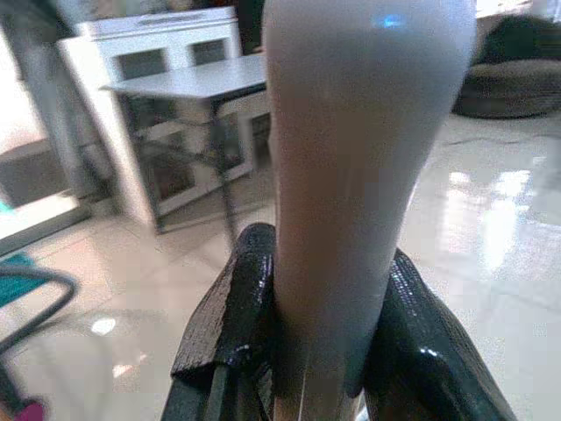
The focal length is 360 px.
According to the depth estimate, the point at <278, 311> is 6.1 centimetres from the camera.
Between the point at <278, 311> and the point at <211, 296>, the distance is 2.0 centimetres.
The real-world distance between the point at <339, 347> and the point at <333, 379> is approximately 0.8 centimetres.
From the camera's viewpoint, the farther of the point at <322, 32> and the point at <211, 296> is the point at <211, 296>.
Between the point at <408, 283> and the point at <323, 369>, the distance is 2.3 centimetres.
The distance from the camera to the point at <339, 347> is 6.4 centimetres.
